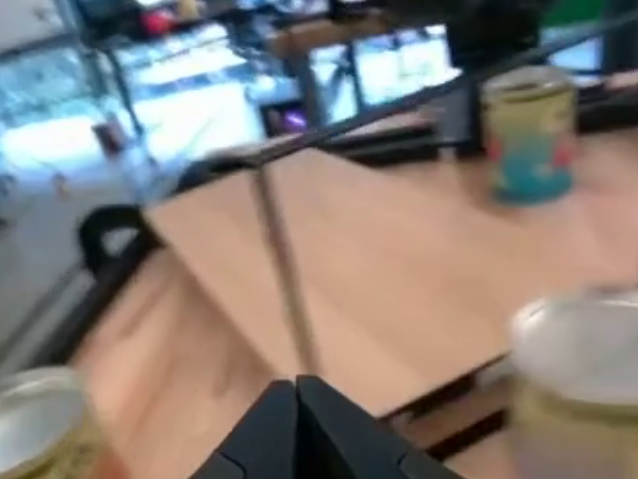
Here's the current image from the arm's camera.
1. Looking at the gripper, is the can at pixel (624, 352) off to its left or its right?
Right, as far as I can tell.
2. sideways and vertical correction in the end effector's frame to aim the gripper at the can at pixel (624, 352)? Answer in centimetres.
Shift 12.4 centimetres right and 2.9 centimetres down.
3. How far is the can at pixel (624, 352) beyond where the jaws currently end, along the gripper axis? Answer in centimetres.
8.5 centimetres.
